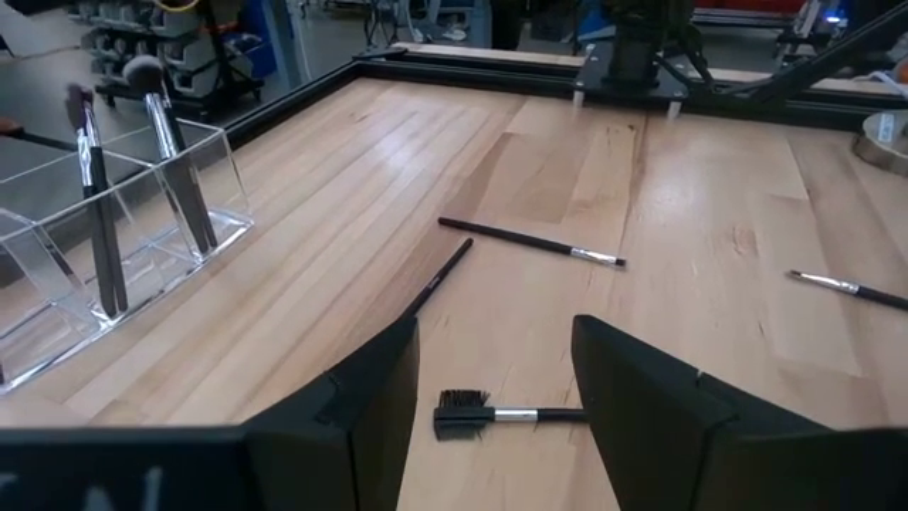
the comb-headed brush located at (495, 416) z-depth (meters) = 0.225
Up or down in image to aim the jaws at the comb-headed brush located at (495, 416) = down
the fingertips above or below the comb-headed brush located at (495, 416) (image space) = above
